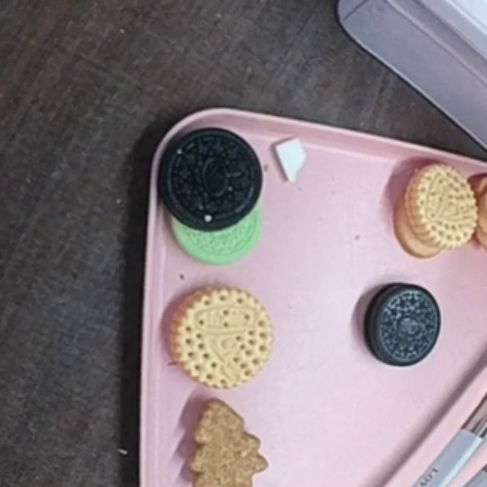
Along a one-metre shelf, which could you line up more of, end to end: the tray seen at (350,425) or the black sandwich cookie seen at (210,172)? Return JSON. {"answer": "the black sandwich cookie"}
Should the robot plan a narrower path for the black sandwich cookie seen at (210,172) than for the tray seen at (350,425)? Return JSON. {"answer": "yes"}
